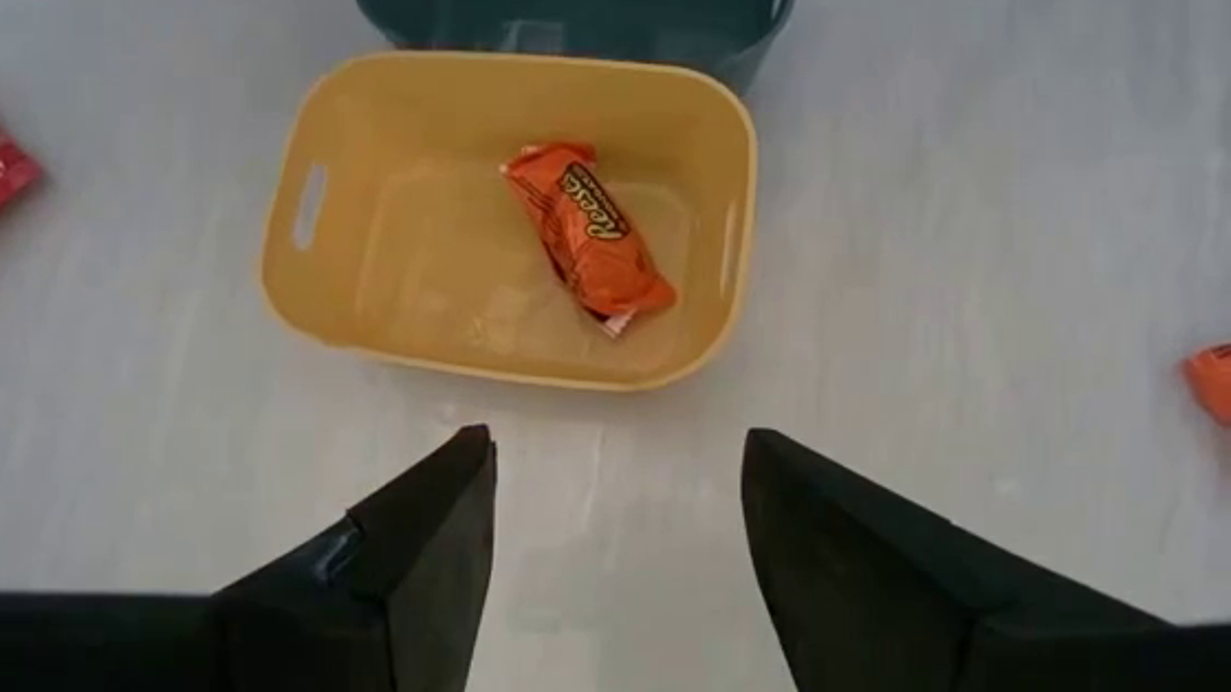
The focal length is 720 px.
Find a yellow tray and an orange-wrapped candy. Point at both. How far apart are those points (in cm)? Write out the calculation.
Yellow tray: pixel (351, 267), depth ≈ 27.6 cm
Orange-wrapped candy: pixel (589, 223), depth ≈ 25.4 cm
Offset across the image ≈ 9.1 cm
Depth offset = 27.6 - 25.4 = 2.2 cm
Total distance = √(offset across the image² + depth offset²) = √(9.1² + 2.2²) = 9.4 cm
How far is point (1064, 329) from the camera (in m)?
0.247
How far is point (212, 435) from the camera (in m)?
0.283
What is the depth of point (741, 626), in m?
0.238
